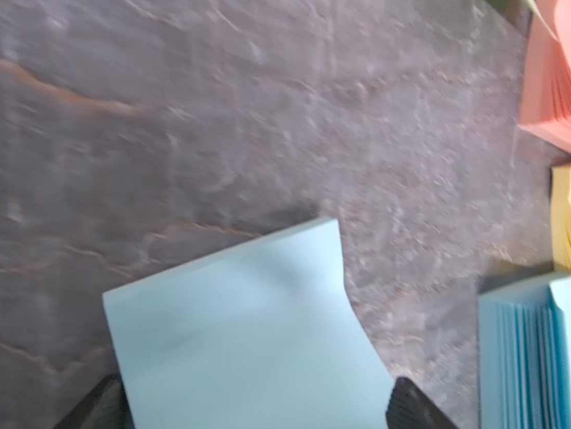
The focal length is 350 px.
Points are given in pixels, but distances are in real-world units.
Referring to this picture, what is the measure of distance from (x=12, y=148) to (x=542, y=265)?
24.5cm

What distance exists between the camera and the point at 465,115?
16.3 centimetres

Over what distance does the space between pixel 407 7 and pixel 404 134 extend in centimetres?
4.7

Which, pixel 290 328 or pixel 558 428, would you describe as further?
pixel 558 428

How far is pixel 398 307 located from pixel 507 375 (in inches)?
2.98

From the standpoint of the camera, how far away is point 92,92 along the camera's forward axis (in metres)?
0.08

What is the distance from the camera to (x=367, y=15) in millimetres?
130

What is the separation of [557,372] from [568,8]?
168mm

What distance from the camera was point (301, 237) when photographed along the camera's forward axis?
0.12 m

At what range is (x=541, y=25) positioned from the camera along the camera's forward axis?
19.0cm

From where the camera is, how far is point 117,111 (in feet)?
0.28

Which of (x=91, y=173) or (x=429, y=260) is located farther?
(x=429, y=260)

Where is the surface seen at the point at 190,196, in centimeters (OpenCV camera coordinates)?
(-2.8, -0.5, 9.9)

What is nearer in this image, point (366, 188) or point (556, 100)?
point (366, 188)

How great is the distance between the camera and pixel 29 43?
75mm

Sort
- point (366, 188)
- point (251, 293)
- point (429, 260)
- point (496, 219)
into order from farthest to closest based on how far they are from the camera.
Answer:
point (496, 219)
point (429, 260)
point (366, 188)
point (251, 293)

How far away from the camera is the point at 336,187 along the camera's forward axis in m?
0.13

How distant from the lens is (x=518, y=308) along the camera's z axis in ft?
0.57

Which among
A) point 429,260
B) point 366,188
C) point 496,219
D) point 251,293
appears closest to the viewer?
point 251,293

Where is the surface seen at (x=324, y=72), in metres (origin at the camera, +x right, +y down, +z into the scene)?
(0.013, -0.046, 0.121)

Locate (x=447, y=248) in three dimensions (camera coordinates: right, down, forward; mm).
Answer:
(70, 14, 162)

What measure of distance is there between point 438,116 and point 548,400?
0.13 meters

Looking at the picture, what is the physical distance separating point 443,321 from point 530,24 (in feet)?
0.48
